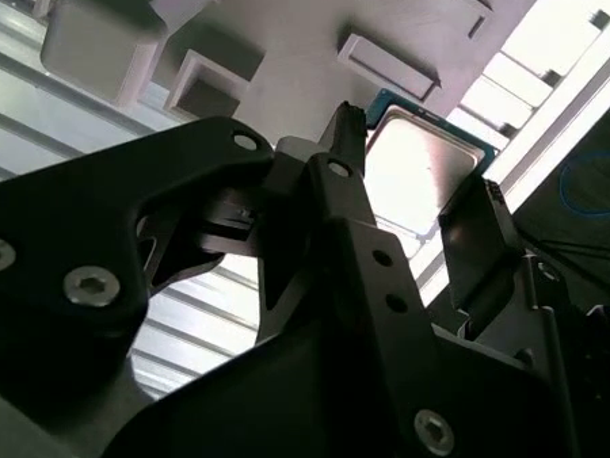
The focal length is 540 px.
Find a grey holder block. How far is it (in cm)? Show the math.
Location: (362, 54)
Opposite edges: (343, 44), (428, 95)
Span in the image = √((428 - 343)² + (95 - 44)²) = 99 px
Real span ≈ 5.5 cm
Depth = focal length × real span / span in the image = 540 × 5.5 / 99 = 30.0 cm
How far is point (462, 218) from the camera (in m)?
0.15
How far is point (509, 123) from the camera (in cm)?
33.1
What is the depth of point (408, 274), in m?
0.09
